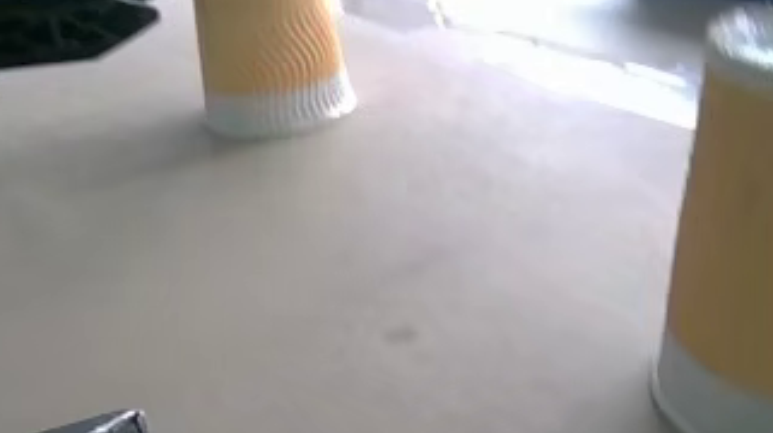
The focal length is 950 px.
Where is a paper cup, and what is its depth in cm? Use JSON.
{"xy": [270, 54], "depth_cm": 40.1}
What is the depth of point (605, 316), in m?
0.264
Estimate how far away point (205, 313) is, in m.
0.290
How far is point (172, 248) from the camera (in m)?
0.331
